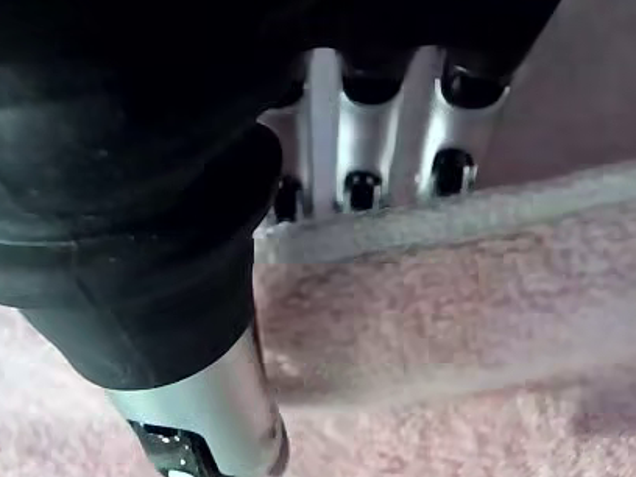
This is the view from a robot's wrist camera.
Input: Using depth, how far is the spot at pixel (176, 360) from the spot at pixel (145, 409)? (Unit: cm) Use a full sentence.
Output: The distance of the spot at pixel (176, 360) from the spot at pixel (145, 409) is about 1.3 cm.
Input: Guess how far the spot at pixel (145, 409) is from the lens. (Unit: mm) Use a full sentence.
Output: The spot at pixel (145, 409) sits 78 mm from the camera.
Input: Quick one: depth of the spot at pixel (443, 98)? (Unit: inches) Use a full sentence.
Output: The spot at pixel (443, 98) lies at roughly 4.3 in from the camera.
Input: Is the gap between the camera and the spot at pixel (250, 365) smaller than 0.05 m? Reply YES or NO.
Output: NO.
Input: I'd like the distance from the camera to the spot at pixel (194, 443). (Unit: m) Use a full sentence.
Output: Relative to the camera, the spot at pixel (194, 443) sits at a depth of 0.086 m.
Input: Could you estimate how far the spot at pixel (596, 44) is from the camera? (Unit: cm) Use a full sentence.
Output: From the lens, the spot at pixel (596, 44) is about 12.4 cm away.
